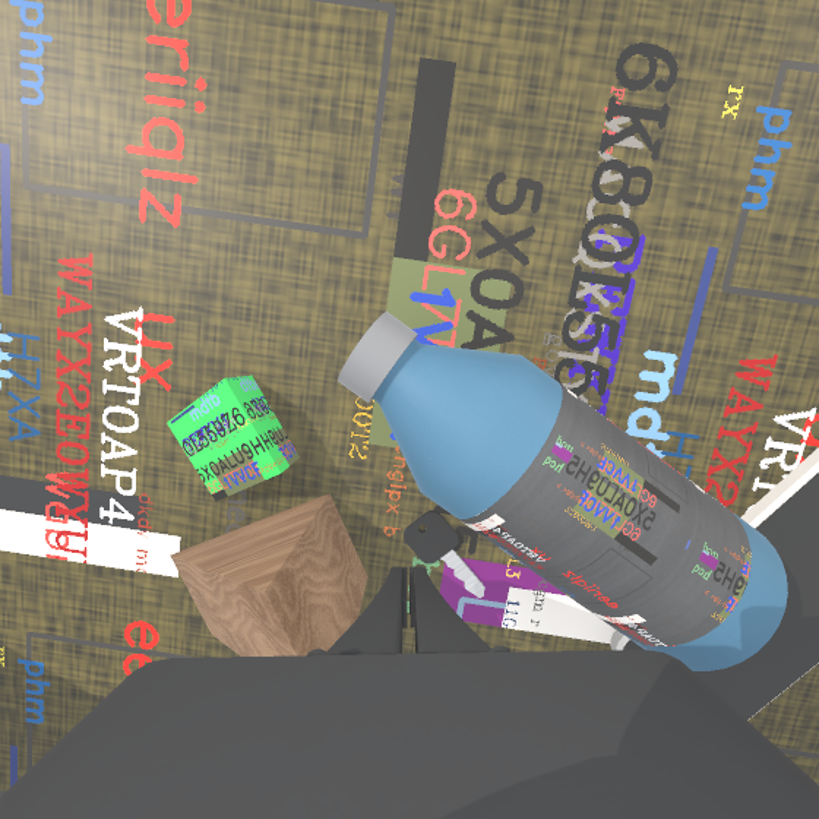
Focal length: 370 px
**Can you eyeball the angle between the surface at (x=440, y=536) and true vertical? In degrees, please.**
90°

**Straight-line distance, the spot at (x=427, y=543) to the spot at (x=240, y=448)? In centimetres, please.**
9 centimeters

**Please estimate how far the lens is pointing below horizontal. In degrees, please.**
82°

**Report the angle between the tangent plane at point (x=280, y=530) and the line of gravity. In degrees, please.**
0°

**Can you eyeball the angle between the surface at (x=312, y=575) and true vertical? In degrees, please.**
0°

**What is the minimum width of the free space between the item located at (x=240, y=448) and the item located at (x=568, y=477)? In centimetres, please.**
4 centimeters

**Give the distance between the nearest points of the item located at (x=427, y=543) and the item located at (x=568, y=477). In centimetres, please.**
2 centimeters

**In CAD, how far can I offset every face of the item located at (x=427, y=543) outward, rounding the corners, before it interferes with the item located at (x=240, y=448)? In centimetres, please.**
6 centimeters

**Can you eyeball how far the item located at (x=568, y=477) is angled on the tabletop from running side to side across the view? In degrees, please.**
36°

